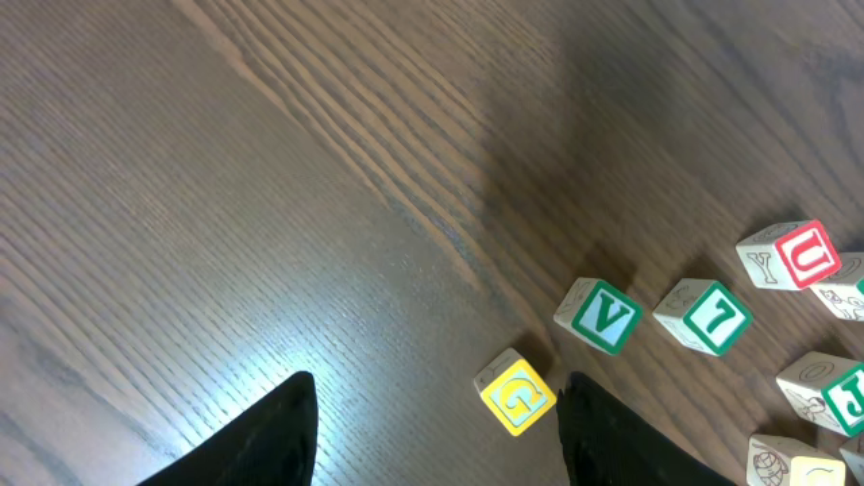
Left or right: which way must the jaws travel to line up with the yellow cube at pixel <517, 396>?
right

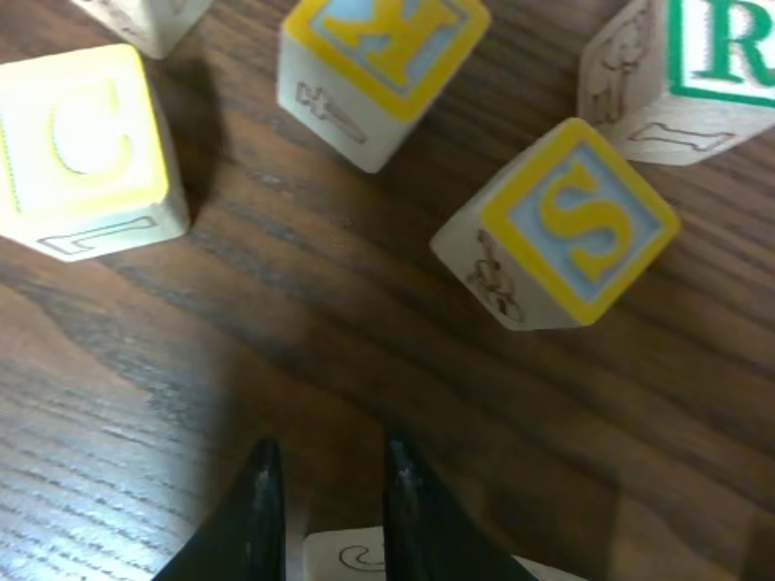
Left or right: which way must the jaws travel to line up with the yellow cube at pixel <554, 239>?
right

